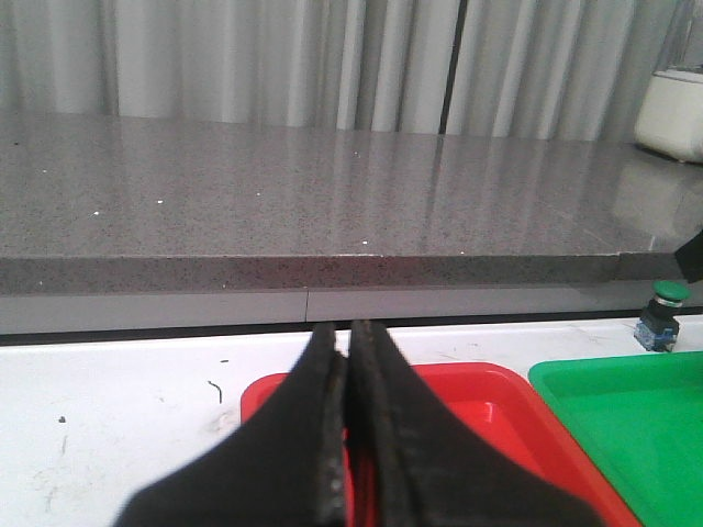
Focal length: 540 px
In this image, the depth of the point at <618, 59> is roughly 1249 millimeters.
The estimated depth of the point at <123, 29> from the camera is 1019 millimeters.
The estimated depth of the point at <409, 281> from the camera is 602 millimeters.
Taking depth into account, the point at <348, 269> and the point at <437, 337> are 134 millimeters apart.
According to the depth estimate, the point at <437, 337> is 616 millimeters from the camera.
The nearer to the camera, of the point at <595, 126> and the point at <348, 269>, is the point at <348, 269>.
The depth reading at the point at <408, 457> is 69 millimeters.
